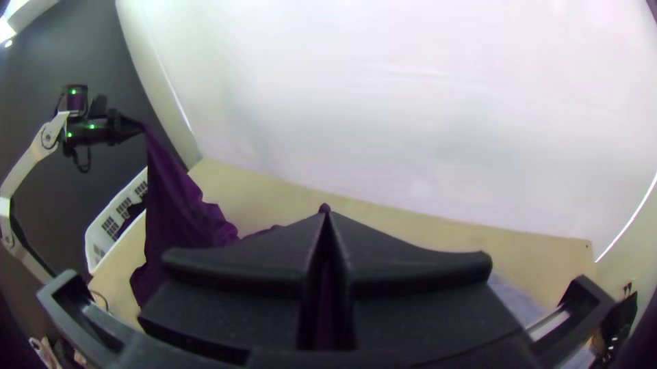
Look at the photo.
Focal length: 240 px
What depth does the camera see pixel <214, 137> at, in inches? 38.5 in or so.
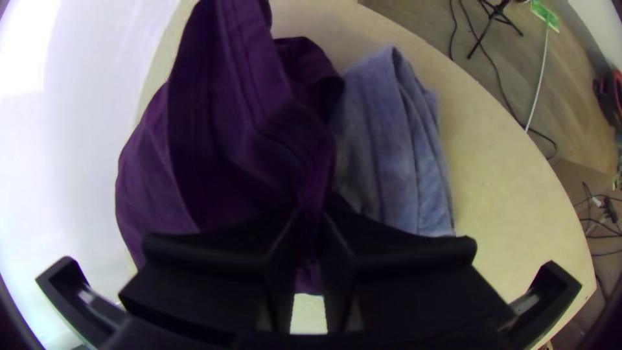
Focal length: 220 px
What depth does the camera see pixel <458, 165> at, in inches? 5.1 in or so.
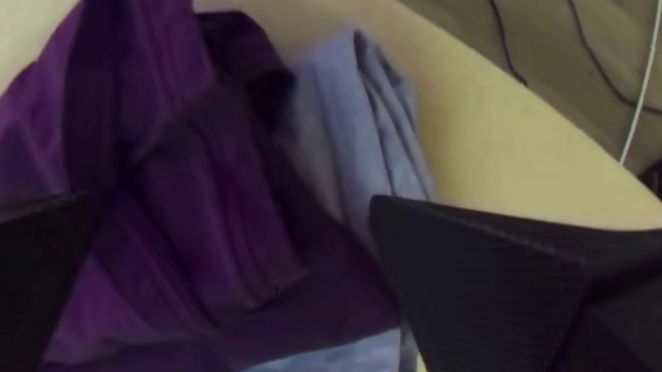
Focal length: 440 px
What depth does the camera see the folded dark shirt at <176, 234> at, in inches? 5.8 in or so.
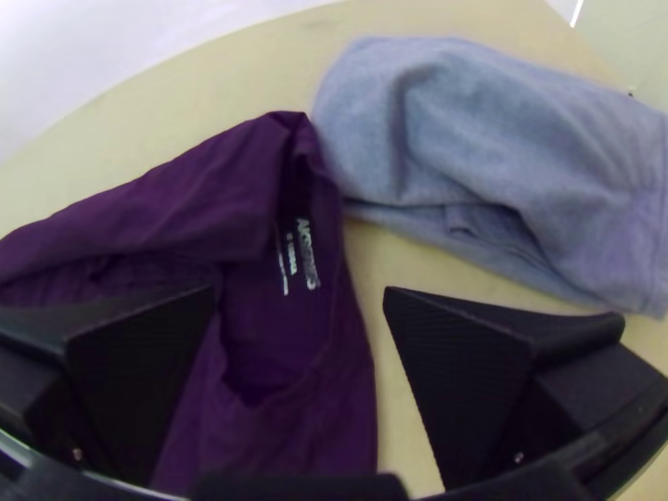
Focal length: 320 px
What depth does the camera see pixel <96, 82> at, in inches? 14.9 in or so.
